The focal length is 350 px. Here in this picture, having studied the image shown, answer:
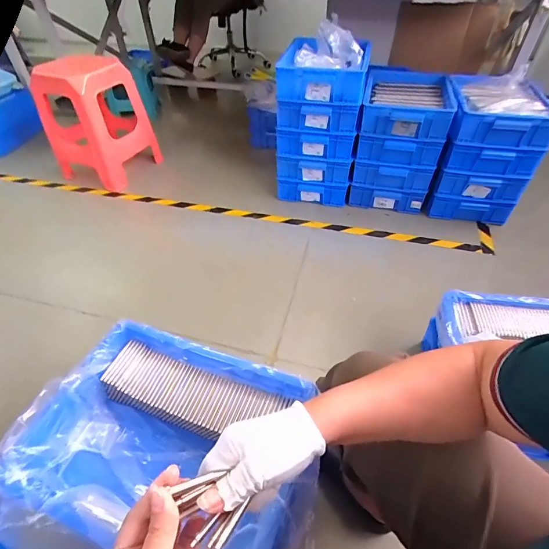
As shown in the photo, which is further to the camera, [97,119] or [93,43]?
[93,43]

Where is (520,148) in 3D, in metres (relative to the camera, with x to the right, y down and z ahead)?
(0.801, -0.410, 1.145)

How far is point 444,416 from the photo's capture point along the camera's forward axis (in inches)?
14.03

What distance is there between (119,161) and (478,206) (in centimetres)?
143.1

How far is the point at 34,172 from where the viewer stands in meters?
1.855

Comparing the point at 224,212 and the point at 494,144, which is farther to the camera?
the point at 224,212

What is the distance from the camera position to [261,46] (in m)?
2.303

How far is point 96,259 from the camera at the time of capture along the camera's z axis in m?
1.687

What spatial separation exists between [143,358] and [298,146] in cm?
92.0

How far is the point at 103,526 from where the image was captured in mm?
458

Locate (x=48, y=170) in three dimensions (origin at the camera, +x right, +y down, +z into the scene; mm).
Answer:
(-1201, -554, 1866)

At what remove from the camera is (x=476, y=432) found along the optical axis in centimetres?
36.2

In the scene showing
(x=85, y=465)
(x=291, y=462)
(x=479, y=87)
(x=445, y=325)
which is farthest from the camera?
(x=479, y=87)

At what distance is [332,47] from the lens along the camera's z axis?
114.0 cm

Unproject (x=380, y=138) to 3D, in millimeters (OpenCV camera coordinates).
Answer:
(365, -465, 1205)

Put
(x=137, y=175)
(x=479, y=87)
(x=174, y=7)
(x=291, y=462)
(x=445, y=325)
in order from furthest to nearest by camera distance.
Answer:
(x=174, y=7) > (x=137, y=175) > (x=479, y=87) > (x=445, y=325) > (x=291, y=462)

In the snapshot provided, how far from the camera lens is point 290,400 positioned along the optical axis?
2.020 ft

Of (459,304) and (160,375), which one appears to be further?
(459,304)

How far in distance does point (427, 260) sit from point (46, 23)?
1.973 metres

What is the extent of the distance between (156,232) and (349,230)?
0.836 m

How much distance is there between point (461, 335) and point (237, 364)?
0.497 meters

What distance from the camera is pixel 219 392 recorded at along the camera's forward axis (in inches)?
24.97

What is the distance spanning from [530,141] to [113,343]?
4.395 ft
